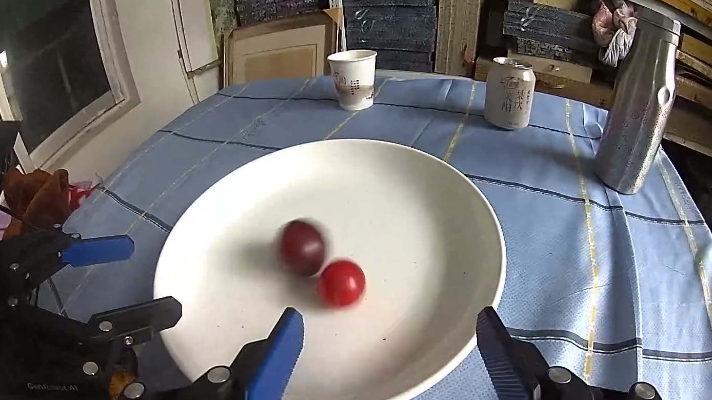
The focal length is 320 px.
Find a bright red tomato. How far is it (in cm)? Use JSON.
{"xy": [340, 282], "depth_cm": 18.5}
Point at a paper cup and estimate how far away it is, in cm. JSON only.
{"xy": [353, 79], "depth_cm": 41.2}
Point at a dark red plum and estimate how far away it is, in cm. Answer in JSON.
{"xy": [302, 246], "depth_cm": 19.4}
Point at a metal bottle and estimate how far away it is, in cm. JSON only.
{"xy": [638, 102], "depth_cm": 22.9}
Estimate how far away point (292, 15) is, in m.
1.160
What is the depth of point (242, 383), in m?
0.071
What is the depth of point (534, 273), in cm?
22.2
